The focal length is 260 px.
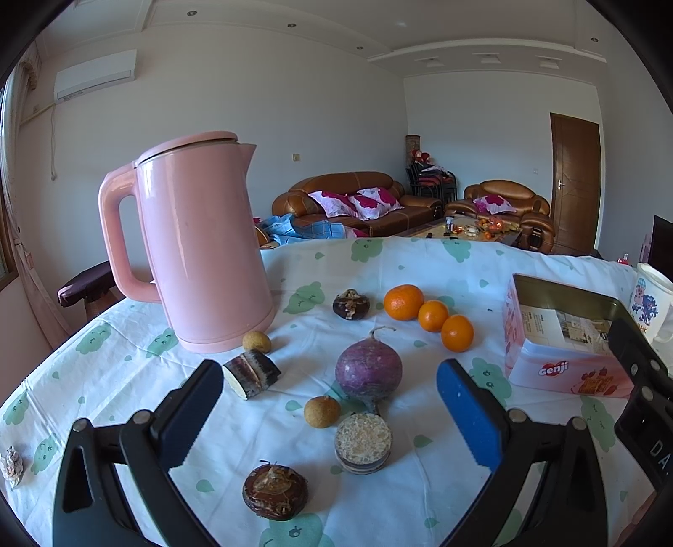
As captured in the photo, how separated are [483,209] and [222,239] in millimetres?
3469

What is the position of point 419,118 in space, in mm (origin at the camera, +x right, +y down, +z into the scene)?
(1607, -3022, 3650)

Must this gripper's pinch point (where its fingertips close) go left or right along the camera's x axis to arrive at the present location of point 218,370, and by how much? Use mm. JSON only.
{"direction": "left", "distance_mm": 46}

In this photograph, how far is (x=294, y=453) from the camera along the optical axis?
15.4 centimetres

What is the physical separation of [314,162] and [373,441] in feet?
10.29

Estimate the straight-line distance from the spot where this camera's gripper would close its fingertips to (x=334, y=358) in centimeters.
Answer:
11.7

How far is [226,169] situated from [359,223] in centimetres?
206.5

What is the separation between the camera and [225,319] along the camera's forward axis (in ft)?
0.85

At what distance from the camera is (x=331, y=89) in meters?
2.64

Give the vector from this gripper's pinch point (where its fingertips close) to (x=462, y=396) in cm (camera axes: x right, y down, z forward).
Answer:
(4.8, 0.4, -5.3)

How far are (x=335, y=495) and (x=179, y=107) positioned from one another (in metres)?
2.67

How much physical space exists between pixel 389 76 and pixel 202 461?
5002 millimetres

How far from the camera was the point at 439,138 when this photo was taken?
3.57 meters

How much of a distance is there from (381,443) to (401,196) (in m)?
3.68

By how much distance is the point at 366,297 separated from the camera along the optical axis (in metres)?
0.31

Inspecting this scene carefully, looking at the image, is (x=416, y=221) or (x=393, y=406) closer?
(x=393, y=406)

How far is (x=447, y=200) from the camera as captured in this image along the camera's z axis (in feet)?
11.76

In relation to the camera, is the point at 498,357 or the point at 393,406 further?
the point at 498,357

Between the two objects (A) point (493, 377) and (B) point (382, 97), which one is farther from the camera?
(B) point (382, 97)

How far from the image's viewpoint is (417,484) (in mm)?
121

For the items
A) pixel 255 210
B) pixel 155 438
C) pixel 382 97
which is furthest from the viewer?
pixel 382 97

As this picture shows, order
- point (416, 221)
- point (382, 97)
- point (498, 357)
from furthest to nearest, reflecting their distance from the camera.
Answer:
1. point (382, 97)
2. point (416, 221)
3. point (498, 357)

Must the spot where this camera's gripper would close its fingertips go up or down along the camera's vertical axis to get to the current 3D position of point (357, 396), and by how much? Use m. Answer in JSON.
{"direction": "down", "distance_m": 0.046}

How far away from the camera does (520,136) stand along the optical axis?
2607 millimetres

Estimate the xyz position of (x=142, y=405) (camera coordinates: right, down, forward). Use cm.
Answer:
(-18.3, 11.6, 18.4)

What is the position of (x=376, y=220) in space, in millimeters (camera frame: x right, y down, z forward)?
(468, -668, 2456)

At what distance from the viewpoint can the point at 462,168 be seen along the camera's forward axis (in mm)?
3510
